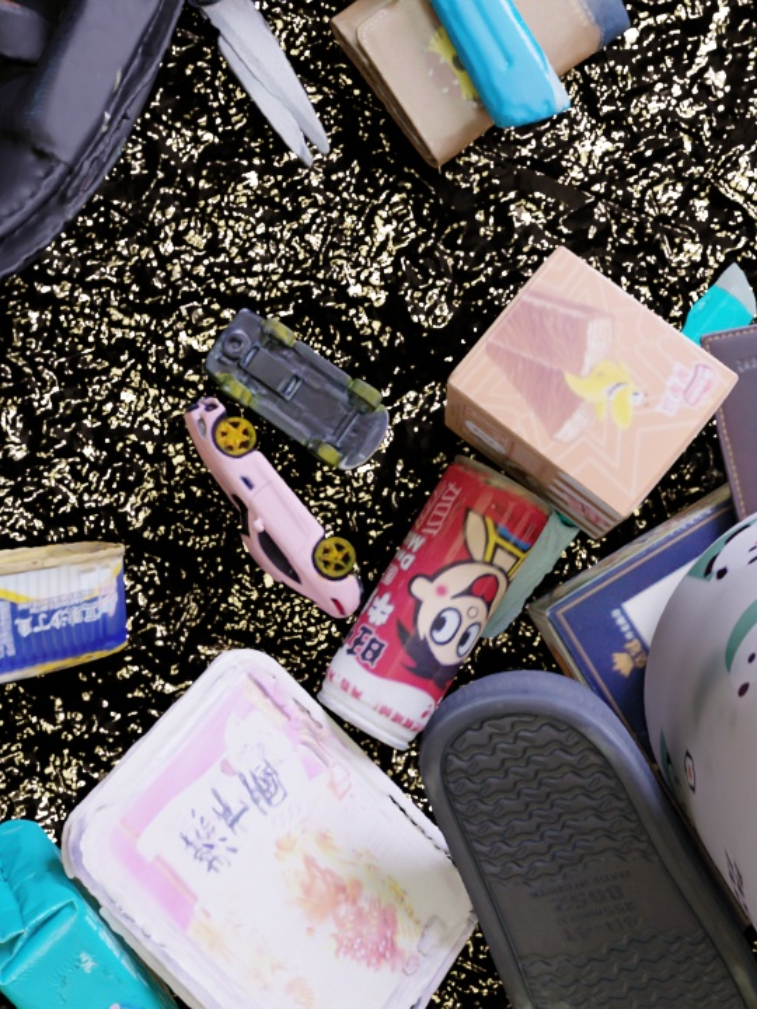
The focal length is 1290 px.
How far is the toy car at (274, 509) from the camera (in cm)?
59.9
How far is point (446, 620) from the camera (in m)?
0.578
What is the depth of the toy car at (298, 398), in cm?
60.8
